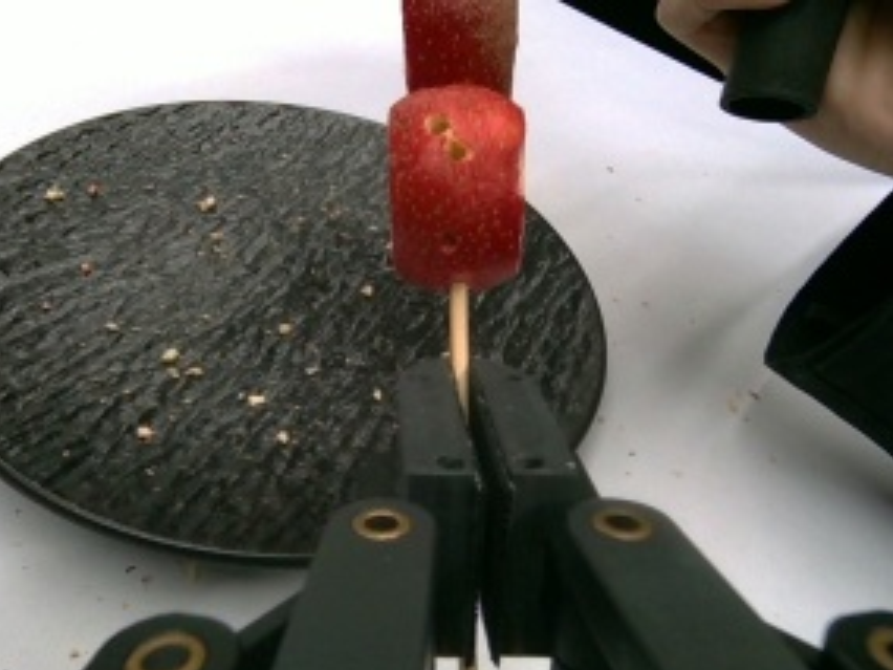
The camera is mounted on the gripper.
Question: If you measured the red fruit chunk located at (457, 124) with a tape, what would you get along its longest side (cm)? Number only.
Answer: 2.6

Question: Is it the black plate located at (177, 228) or the red fruit chunk located at (457, 124) that's closer to the camera?
Answer: red fruit chunk

Question: How far apart, point to point, are the red fruit chunk located at (457, 124) and the black plate located at (177, 228) (cm)? Number only.
Answer: 17.0

Question: Judging by the image, how wide do you think the red fruit chunk located at (457, 124) is (cm)? Number only.
Answer: 1.8

